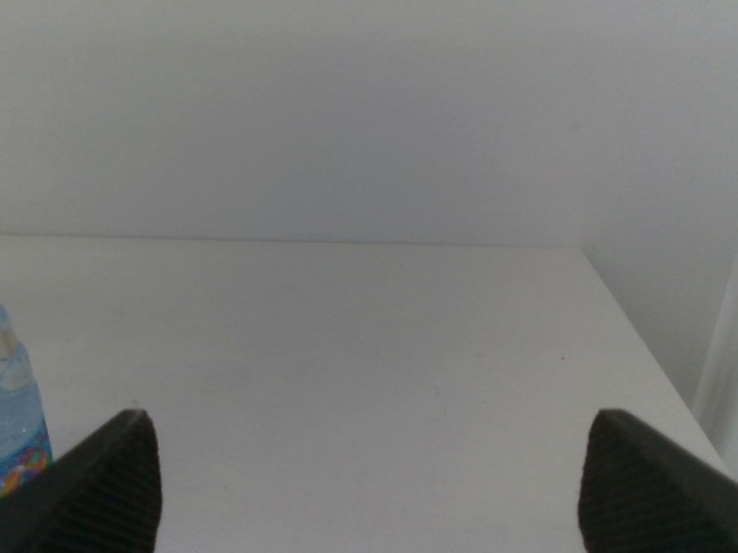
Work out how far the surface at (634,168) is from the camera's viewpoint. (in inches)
about 24.8in
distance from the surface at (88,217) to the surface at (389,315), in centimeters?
about 30.7cm
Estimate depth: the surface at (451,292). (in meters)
about 0.569m
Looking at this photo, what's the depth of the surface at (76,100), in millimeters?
about 584mm
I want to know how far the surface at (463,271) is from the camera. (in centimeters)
about 60.7cm
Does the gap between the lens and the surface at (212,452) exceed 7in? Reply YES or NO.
YES
